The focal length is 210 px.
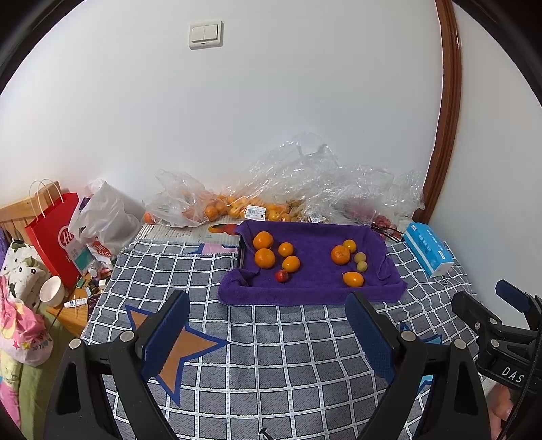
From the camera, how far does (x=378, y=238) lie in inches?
18.74

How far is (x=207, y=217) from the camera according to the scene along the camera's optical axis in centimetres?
53.4

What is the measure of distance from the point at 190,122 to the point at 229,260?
38.8 centimetres

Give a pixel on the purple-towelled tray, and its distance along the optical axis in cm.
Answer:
[305,295], 33.2 cm

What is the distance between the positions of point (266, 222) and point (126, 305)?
1.176ft

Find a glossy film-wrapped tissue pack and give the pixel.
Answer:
[429, 249]

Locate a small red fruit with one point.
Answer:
(282, 276)

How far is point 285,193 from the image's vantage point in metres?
0.56

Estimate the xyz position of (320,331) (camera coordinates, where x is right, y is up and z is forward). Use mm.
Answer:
(82, -182, 301)

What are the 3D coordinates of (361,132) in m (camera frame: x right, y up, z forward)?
(0.270, 0.266, 0.547)

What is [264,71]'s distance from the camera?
0.45 meters

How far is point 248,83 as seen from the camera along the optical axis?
1.519 feet

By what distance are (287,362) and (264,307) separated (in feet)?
0.35

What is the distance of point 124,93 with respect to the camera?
1.365 ft

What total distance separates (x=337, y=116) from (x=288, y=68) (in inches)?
7.56

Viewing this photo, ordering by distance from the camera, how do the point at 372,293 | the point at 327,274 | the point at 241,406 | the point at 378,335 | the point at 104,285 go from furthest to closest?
the point at 104,285
the point at 327,274
the point at 372,293
the point at 241,406
the point at 378,335

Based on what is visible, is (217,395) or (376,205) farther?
(376,205)

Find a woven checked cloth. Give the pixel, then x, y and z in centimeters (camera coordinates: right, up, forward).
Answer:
(271, 356), at (0.2, -19.8, 25.9)

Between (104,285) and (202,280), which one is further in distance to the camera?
(104,285)

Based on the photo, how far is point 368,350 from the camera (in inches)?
2.90

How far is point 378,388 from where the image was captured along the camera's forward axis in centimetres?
20.0
